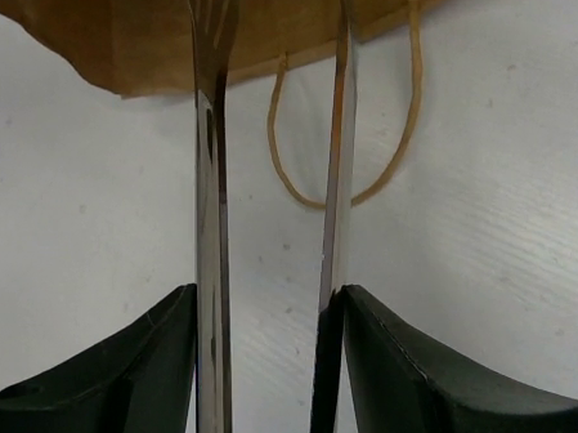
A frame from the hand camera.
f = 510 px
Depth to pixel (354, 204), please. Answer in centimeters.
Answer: The distance from the camera to pixel (354, 204) is 24.8 cm.
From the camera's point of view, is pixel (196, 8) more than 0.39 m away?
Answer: no
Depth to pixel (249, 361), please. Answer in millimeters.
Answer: Pixel (249, 361) appears at a camera distance of 256 mm.
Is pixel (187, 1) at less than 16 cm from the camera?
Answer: no
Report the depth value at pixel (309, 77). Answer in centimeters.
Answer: Looking through the camera, pixel (309, 77) is about 26.5 cm away.
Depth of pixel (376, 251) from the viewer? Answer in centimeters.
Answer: Pixel (376, 251) appears at a camera distance of 24.2 cm.
